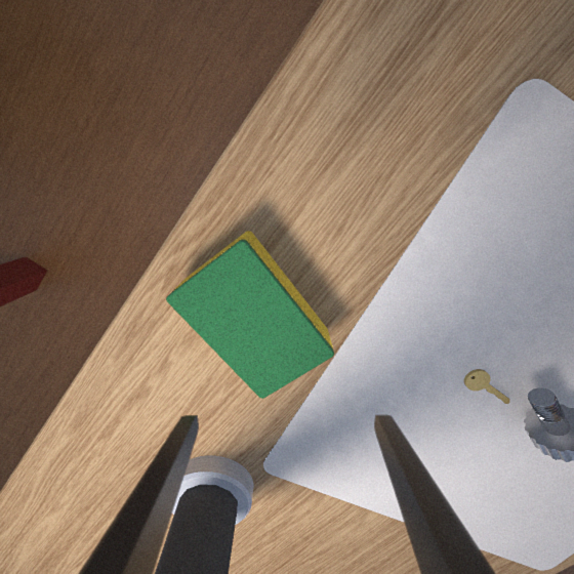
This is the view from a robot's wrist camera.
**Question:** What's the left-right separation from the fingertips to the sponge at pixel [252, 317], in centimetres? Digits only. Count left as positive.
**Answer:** 2.4

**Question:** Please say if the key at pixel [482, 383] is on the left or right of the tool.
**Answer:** right

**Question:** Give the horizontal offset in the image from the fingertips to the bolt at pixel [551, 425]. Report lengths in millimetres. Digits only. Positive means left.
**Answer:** -232

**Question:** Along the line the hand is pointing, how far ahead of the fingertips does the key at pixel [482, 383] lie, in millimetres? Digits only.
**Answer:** 152

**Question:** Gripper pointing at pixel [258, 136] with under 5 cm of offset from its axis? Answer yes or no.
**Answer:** No.

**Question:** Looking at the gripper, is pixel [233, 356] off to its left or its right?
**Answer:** left

